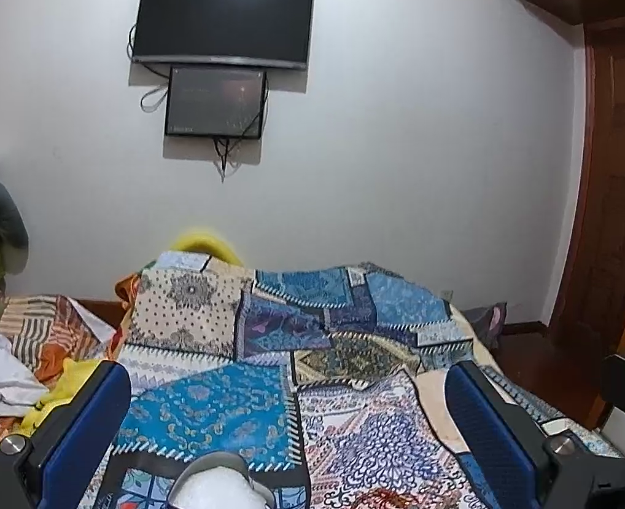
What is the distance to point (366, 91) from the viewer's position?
157.1cm

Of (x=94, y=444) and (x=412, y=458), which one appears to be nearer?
(x=94, y=444)

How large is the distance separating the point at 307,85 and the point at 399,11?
2.010ft

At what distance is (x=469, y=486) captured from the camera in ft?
0.991

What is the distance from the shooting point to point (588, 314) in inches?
67.40

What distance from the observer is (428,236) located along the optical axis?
5.978ft

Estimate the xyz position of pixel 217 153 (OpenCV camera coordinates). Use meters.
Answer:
(-0.395, -0.427, 1.516)

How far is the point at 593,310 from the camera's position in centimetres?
167.1

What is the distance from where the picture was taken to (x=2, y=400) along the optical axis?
1.704 feet

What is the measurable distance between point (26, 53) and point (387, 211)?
6.200ft

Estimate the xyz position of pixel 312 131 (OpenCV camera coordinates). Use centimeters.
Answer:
(0.3, -53.1, 157.2)

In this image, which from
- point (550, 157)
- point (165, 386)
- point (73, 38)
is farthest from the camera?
point (550, 157)

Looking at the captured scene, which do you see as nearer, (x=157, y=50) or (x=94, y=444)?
(x=94, y=444)

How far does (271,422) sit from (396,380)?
0.179m

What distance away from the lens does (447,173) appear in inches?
68.98

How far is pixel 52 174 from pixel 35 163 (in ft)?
0.368

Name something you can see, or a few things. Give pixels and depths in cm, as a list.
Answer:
- patchwork cover (213, 408): 44.4 cm
- heart-shaped box (221, 503): 28.7 cm
- dark TV (222, 18): 130.0 cm

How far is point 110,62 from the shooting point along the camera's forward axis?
4.280 ft
